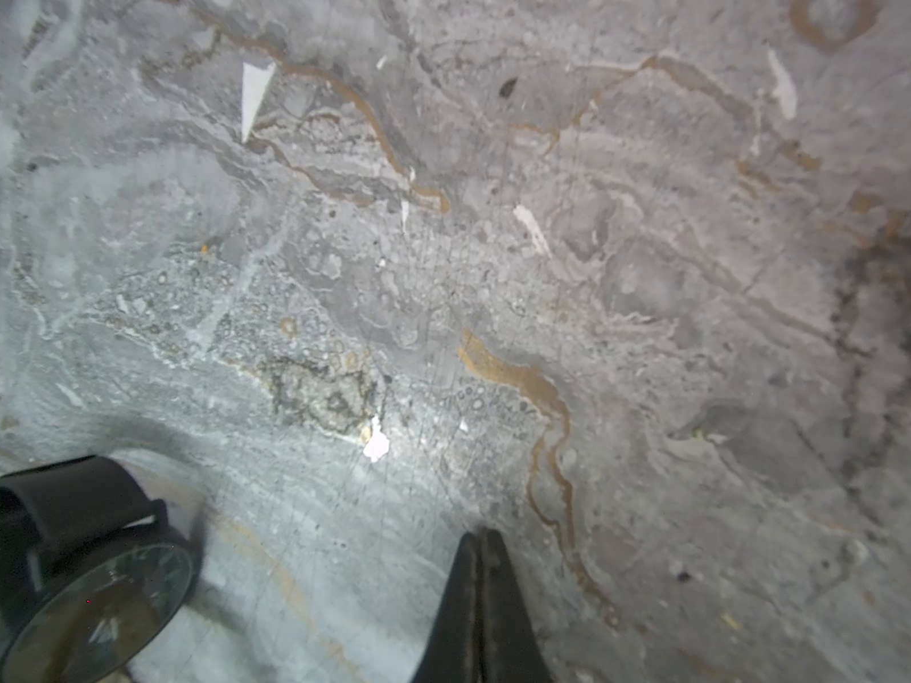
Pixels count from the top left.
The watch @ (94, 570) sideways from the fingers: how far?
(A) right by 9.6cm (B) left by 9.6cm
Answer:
(B)
